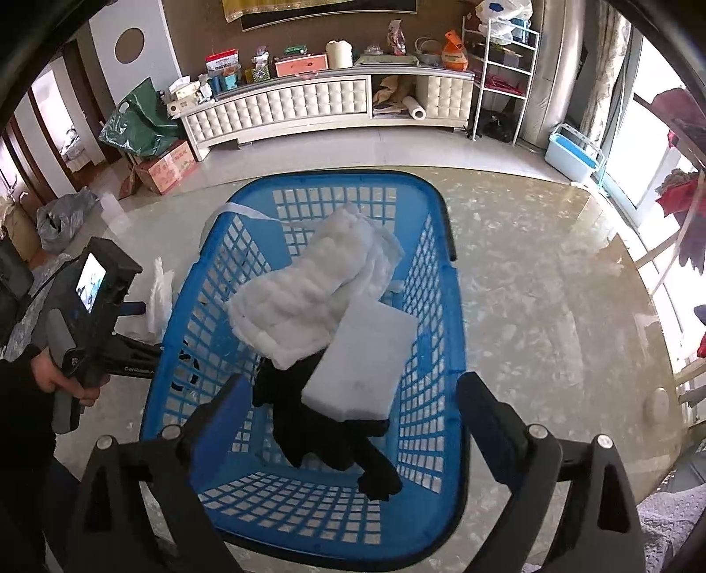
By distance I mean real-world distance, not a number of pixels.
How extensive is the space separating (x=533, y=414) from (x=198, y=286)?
0.314 m

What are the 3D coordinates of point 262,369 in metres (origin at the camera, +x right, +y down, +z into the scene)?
(-0.072, 0.053, 0.197)

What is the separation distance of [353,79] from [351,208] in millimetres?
1315

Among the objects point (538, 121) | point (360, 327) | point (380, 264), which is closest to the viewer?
point (360, 327)

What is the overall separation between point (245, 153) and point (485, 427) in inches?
64.60

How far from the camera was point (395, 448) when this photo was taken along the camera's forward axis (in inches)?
7.90

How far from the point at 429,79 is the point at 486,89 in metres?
0.306

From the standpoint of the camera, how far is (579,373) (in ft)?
0.732

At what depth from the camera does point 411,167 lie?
1.362 ft

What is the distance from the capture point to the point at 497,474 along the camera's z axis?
0.066 meters

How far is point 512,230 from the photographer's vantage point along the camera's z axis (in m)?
0.333

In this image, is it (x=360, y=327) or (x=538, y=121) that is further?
(x=538, y=121)

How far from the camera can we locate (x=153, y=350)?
0.710 feet

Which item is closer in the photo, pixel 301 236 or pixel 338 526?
pixel 338 526

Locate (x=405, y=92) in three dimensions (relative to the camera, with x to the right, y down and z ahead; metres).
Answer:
(0.306, -1.274, 1.271)

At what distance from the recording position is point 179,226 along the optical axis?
386mm

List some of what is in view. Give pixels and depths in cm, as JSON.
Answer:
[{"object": "padded cabinet", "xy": [282, 110], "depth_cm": 115.6}, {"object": "white padded cloth", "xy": [318, 290], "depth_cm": 19.4}, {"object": "white sponge block", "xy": [366, 361], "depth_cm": 17.5}, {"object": "white strap", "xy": [247, 211], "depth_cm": 19.9}]

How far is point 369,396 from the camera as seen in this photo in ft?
0.532
